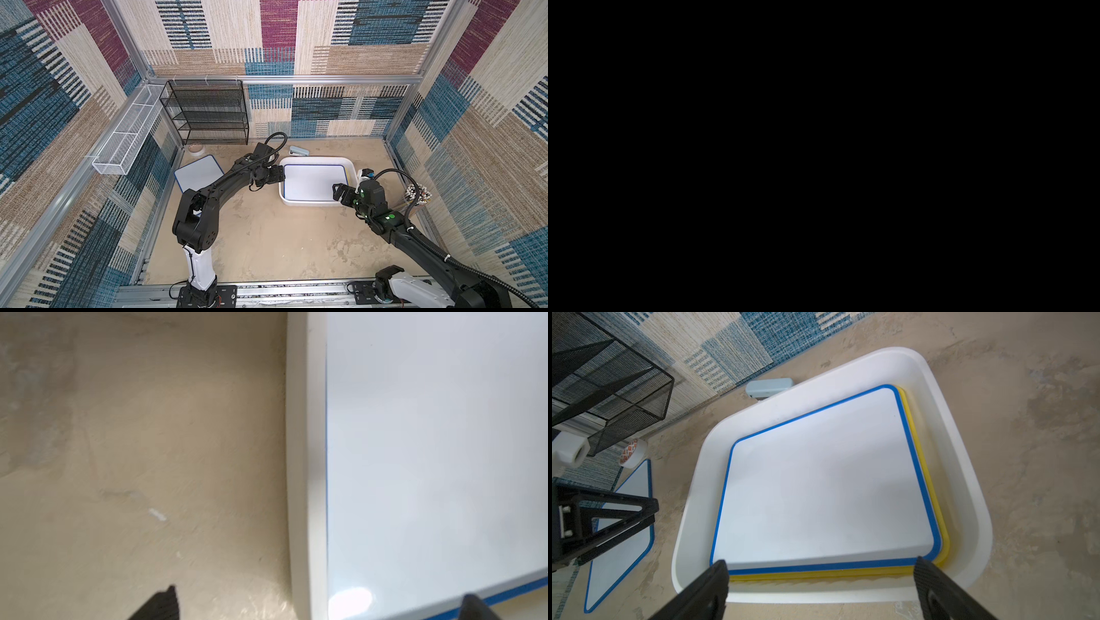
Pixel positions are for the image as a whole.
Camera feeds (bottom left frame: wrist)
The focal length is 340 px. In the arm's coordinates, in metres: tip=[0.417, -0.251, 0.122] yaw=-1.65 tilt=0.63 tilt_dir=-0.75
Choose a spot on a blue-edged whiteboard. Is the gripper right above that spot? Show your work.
Blue-edged whiteboard: at (476, 418)
Going straight down, the gripper lands at: (243, 518)
Gap right in the picture: about 0.147 m
Gap up in the picture: about 0.051 m
Picture right, in the arm's axes = (cos(yaw), sin(yaw)) = (cos(-1.65), sin(-1.65)) = (-0.079, -0.997)
Picture up, in the arm's axes = (-sin(yaw), cos(yaw)) = (0.997, -0.079)
Move = gap right * picture right + gap up * picture up = 0.147 * (-0.079, -0.997) + 0.051 * (0.997, -0.079) = (0.039, -0.151) m
Target = tip + move = (0.417, -0.251) + (0.039, -0.151) = (0.456, -0.402) m
Distance to move = sqrt(0.039^2 + (-0.151)^2) = 0.156 m
Lined up (within 0.02 m)? 0.156 >= 0.02, so no
